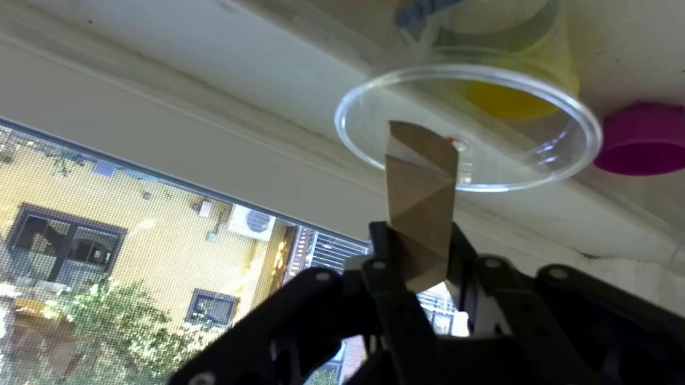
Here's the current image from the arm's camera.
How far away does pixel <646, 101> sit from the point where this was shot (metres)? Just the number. 0.262
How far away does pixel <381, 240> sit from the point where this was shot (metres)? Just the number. 0.147
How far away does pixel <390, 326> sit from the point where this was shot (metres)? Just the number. 0.090
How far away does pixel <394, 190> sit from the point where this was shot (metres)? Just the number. 0.150
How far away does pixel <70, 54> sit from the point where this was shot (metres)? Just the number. 0.196
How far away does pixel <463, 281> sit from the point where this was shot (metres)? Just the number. 0.137
